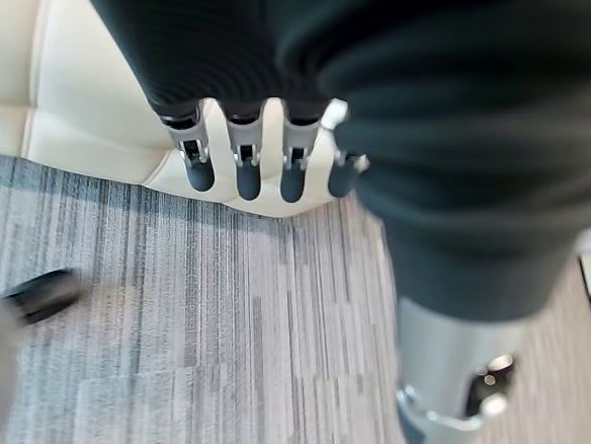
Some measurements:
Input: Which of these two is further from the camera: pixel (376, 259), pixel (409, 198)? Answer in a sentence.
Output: Pixel (376, 259) is further.
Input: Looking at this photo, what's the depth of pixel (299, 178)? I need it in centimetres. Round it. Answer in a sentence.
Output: That's 16 centimetres.
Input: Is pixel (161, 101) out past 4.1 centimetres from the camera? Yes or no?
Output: yes
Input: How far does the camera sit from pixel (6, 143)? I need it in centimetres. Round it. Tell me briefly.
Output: Approximately 42 centimetres.
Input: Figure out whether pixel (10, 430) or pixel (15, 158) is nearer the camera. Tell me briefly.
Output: Should be pixel (10, 430).
